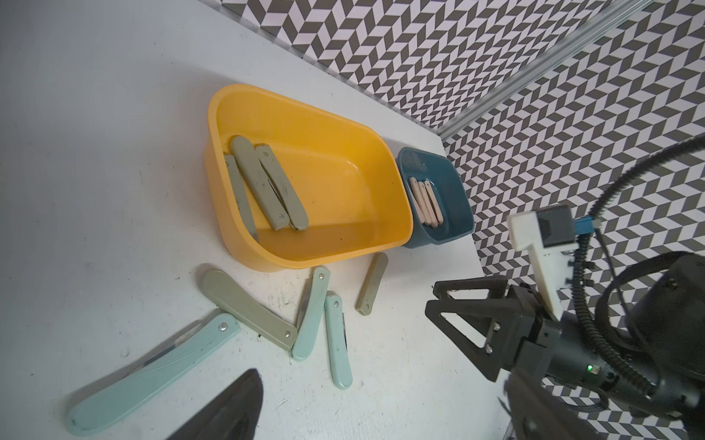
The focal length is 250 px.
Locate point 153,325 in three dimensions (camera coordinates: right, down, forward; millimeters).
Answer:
(-163, 68, 187)

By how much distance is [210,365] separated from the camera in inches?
8.09

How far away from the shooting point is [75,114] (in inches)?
7.55

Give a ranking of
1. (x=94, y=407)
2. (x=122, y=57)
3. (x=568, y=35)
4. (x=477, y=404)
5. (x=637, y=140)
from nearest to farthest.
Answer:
(x=94, y=407) < (x=122, y=57) < (x=477, y=404) < (x=637, y=140) < (x=568, y=35)

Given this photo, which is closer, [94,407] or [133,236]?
[94,407]

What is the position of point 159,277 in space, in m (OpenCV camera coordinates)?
(-0.168, 0.035, 0.198)

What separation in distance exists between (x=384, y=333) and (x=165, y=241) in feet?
0.922

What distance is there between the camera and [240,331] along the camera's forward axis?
22.7 centimetres

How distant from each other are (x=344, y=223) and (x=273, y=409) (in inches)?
8.60

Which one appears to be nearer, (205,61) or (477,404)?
(205,61)

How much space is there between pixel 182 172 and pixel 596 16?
828mm

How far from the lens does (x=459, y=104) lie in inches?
27.51

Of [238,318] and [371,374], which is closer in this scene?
[238,318]

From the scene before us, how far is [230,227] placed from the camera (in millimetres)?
204

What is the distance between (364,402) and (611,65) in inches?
31.48

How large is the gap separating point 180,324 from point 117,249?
70 millimetres

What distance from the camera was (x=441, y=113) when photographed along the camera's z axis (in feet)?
2.340

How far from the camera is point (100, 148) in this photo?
19.6cm

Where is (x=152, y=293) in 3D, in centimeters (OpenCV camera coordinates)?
(-16.8, 4.6, 19.2)

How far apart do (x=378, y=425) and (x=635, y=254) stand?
65.8 centimetres

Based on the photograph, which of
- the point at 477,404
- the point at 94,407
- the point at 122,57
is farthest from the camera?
the point at 477,404

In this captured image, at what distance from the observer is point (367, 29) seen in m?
0.420

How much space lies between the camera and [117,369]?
0.168 meters
